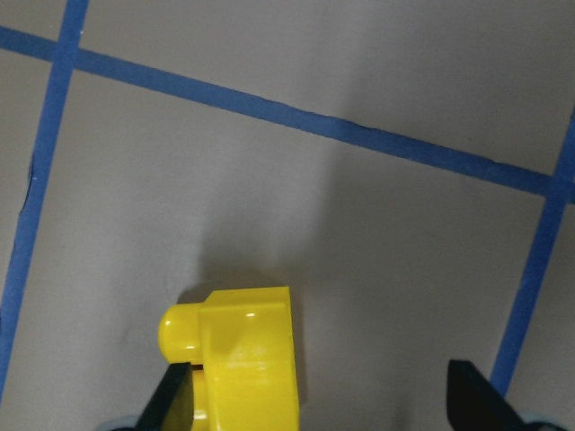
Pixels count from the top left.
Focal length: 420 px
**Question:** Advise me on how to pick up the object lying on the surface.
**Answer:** Centre the open fingers over the yellow piece, then close them gently on its opposite flat sides.

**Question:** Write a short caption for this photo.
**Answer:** Yellow block on a blue-lined grey surface

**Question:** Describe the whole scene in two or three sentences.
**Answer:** A bright yellow block-like object with rounded bumps on its left side sits on a grey surface marked with dark blue lines. Dark gripper fingertips show at the bottom edge of the view, one of them in front of part of the yellow object.

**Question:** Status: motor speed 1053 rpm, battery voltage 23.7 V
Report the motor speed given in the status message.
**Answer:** The motor speed is 1053 rpm.

**Question:** camera to the block at (239, 355) distance pls
I need it in millimeters. No need to be exact. Reply in plain English.
**Answer:** 166 millimeters, roughly.

